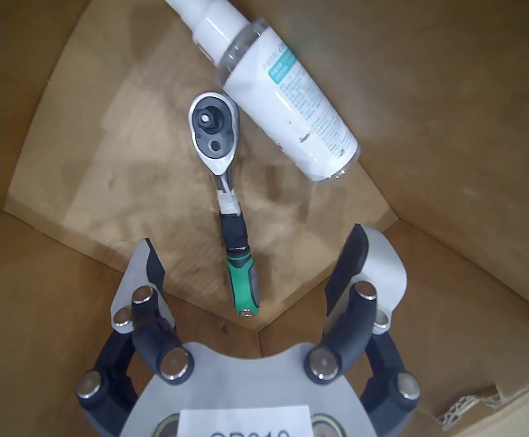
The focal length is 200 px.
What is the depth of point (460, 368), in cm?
11.1
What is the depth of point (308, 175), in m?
0.14
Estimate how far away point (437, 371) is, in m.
0.12
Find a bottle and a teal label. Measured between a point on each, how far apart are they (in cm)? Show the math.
Bottle: at (259, 72), depth ≈ 9.5 cm
Teal label: at (285, 63), depth ≈ 9.7 cm
Gap in the image plane ≈ 1.5 cm
Depth gap = 9.7 - 9.5 = 0.2 cm
Straight-line distance = √(gap in the image plane² + depth gap²) = √(1.5² + 0.2²) = 1.5 cm
